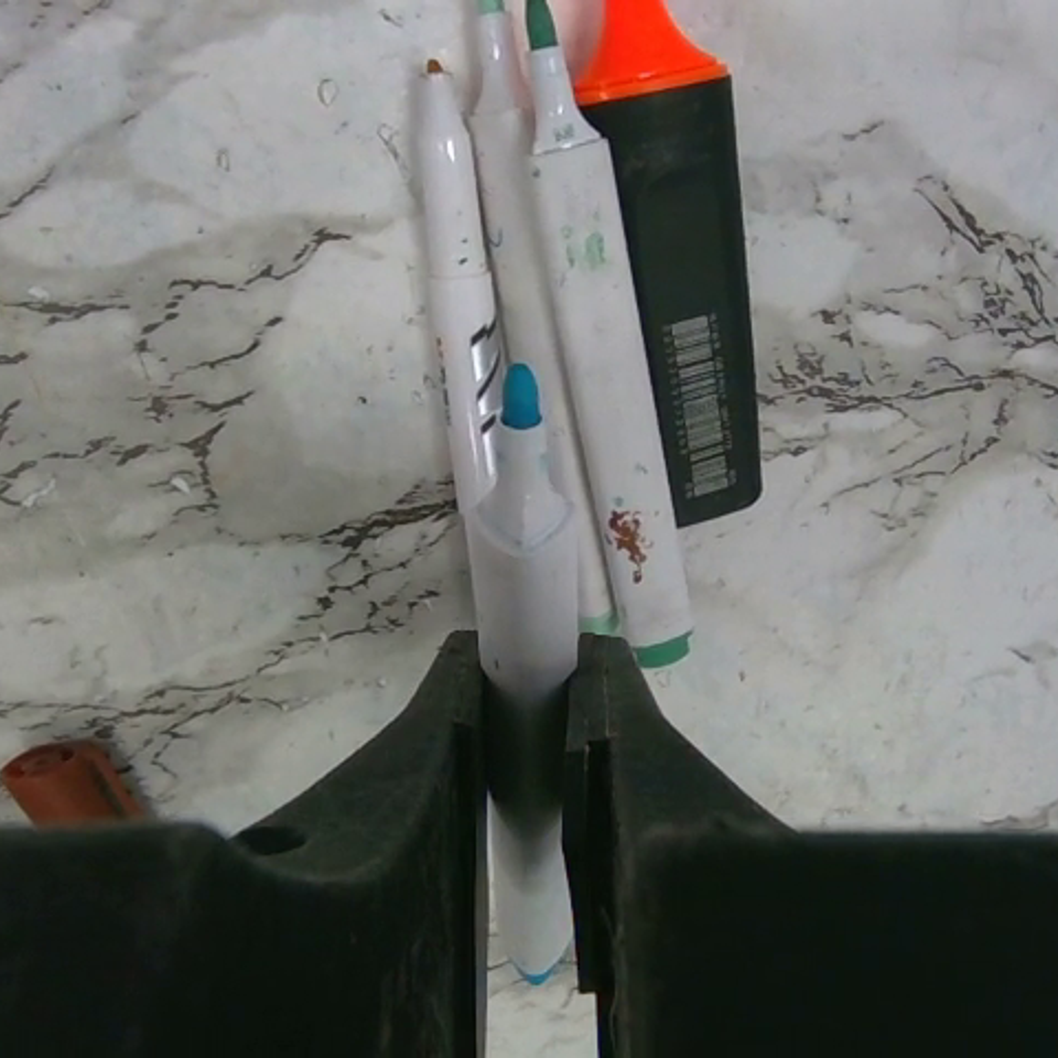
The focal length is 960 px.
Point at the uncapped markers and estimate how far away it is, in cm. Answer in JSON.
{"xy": [598, 287], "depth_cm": 15.1}
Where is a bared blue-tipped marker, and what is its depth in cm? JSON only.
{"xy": [523, 530], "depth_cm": 11.4}
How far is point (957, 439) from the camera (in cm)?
19.9
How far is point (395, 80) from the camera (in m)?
0.145
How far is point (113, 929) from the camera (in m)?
0.031
